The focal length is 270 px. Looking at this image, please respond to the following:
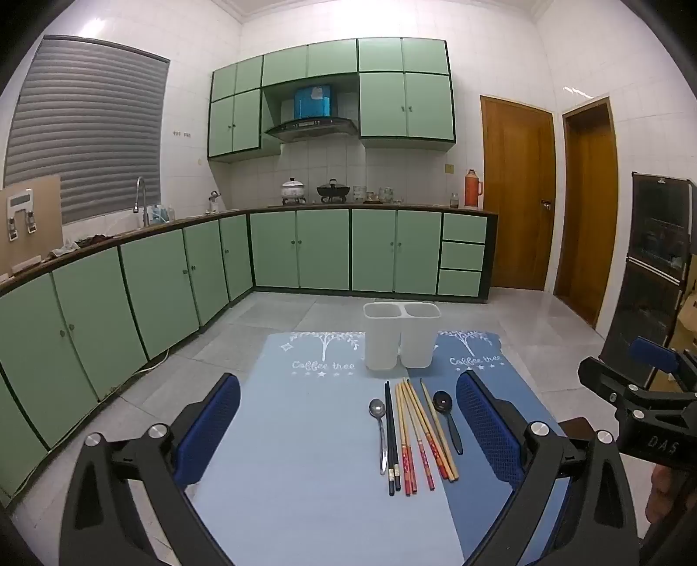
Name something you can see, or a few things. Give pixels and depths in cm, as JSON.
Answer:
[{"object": "metal spoon", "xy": [378, 413], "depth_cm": 40.5}, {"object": "blue mat", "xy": [305, 458], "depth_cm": 31.9}, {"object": "black spoon", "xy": [447, 414], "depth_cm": 39.4}, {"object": "white two-compartment utensil holder", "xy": [401, 336], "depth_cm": 51.3}]

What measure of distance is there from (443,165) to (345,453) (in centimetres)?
259.4

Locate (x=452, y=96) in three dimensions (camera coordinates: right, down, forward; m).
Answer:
(0.853, -1.562, 1.704)

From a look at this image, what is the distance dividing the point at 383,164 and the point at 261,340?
1940 mm

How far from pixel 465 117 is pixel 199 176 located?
268.2 centimetres

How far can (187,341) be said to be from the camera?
1549 mm

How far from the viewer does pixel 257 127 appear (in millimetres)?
2088

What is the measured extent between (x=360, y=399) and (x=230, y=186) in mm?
2976

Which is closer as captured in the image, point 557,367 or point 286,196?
point 557,367

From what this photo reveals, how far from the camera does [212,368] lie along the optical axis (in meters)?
1.30

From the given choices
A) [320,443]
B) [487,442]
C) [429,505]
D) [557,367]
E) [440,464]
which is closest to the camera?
[487,442]

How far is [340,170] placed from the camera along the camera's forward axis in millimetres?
2507

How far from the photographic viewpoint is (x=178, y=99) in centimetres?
165.1

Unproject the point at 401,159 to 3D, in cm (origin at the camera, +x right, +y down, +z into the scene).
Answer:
(51.5, -120.2, 237.4)

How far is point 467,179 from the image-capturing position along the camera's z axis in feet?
6.51

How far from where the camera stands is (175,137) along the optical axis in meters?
1.76

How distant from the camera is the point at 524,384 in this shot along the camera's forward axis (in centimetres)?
44.1

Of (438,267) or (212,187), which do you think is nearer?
(438,267)
